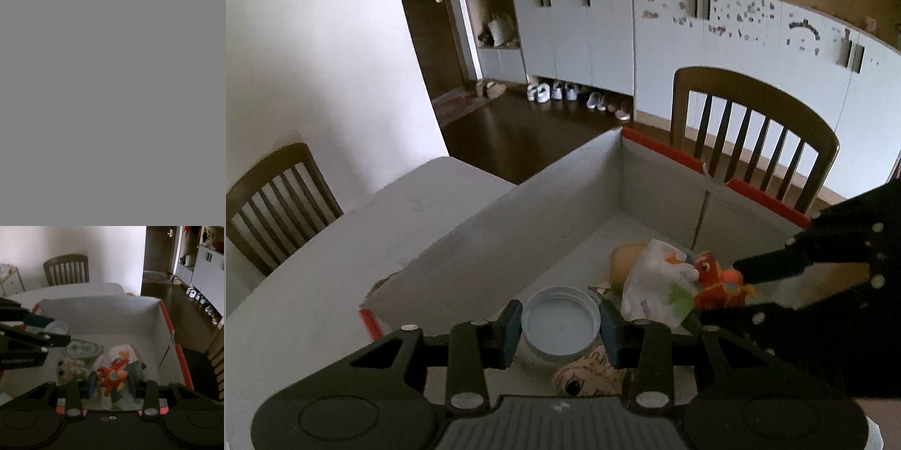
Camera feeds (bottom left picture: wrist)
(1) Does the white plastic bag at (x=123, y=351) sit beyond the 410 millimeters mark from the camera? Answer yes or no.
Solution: no
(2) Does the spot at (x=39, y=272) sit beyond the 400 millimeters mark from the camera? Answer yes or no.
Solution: yes
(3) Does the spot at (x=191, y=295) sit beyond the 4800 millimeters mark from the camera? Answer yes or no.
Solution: no
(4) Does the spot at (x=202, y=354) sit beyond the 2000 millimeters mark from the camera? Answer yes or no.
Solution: no
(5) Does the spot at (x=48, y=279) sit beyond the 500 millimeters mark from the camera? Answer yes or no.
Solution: yes
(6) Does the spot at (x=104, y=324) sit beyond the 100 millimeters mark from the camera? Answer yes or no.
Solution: yes
